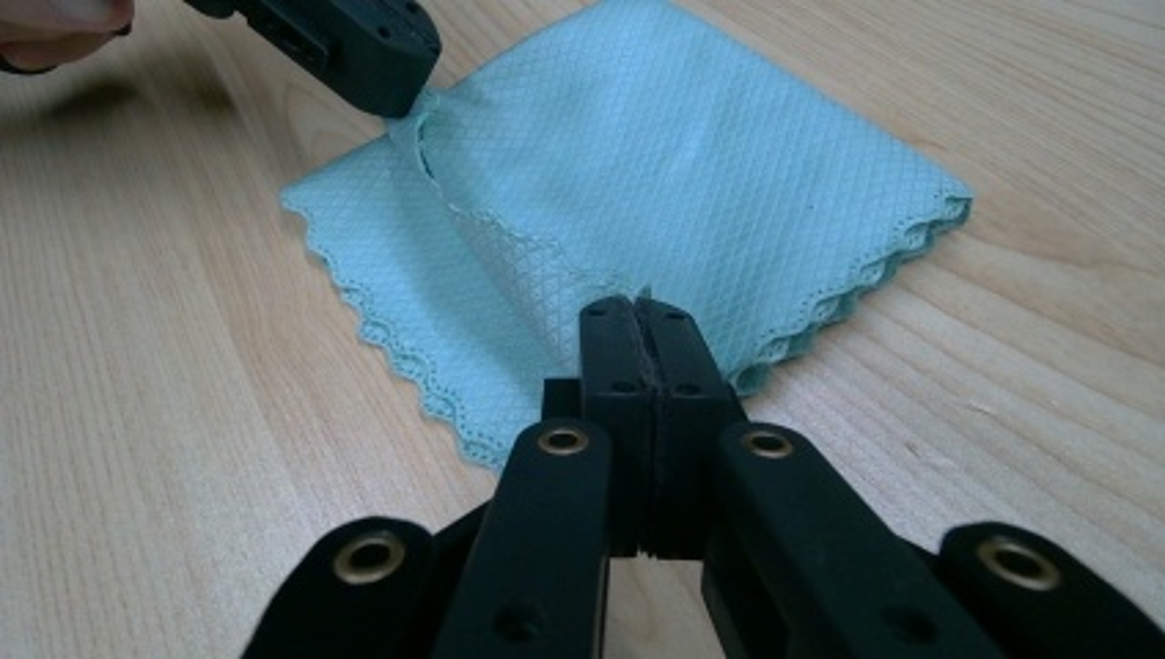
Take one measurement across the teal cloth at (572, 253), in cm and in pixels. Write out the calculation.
Actual size ≈ 12.2 cm
Opposite edges: (403, 372), (808, 89)
Size in the image = √((808 − 403)² + (372 − 89)²) = 494 px
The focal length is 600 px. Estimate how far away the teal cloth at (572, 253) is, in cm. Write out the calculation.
Depth = focal length × actual size / size in the image = 600 × 12.2 / 494 = 14.8 cm
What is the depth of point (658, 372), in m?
0.08
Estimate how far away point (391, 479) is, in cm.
12.3
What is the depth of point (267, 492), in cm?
12.5
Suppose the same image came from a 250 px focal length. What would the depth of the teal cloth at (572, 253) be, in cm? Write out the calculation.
Depth = focal length × actual size / size in the image = 250 × 12.2 / 494 = 6.2 cm
